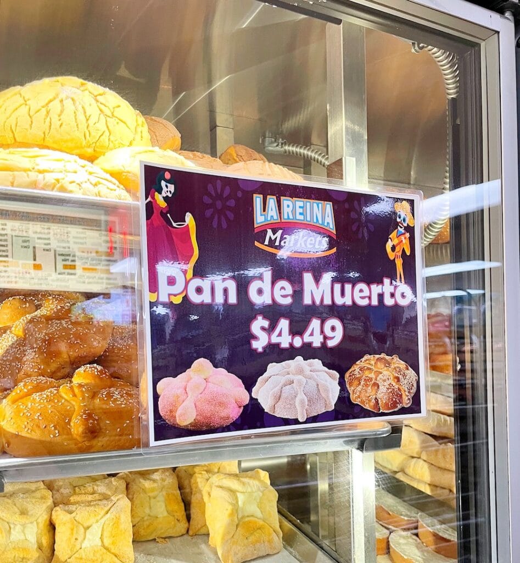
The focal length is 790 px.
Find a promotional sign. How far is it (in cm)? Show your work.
Location: (278, 304)
Endpoints: (145, 286), (422, 326)
Apparent size = √((422 − 145)² + (326 − 286)²) = 280 px
True size ≈ 29.2 cm
Depth = focal length × true size / apparent size = 790 × 29.2 / 280 = 82.4 cm
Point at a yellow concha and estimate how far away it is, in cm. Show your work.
Location: (132, 161)
Endpoints: (96, 165), (194, 164)
Apparent size = √((194 − 96)² + (165 − 164)²) = 98 px
True size ≈ 10.0 cm
Depth = focal length × true size / apparent size = 790 × 10.0 / 98 = 80.6 cm
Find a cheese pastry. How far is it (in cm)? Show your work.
Location: (89, 491)
Endpoints: (52, 498), (126, 485)
Apparent size = √((126 − 52)² + (498 − 485)²) = 75 px
True size ≈ 7.9 cm
Depth = focal length × true size / apparent size = 790 × 7.9 / 75 = 83.2 cm
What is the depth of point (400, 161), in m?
1.018
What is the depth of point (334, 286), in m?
0.861
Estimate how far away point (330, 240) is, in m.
0.867
